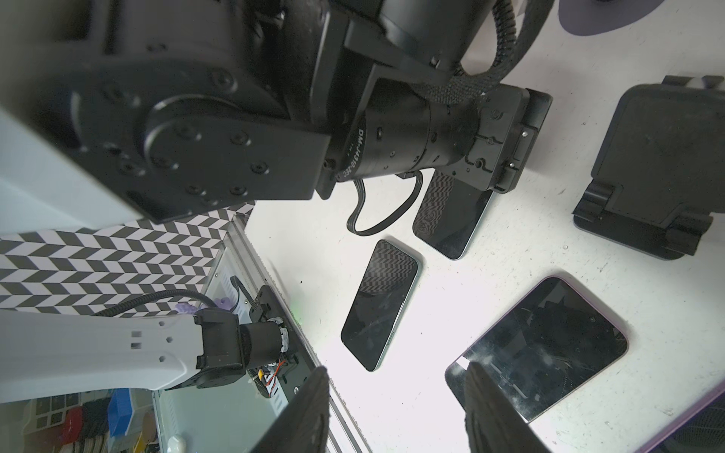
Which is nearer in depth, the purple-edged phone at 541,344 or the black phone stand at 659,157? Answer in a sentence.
For the purple-edged phone at 541,344 versus the black phone stand at 659,157, closer to the camera is the black phone stand.

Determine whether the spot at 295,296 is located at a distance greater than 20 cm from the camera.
yep

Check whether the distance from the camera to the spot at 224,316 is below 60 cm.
yep

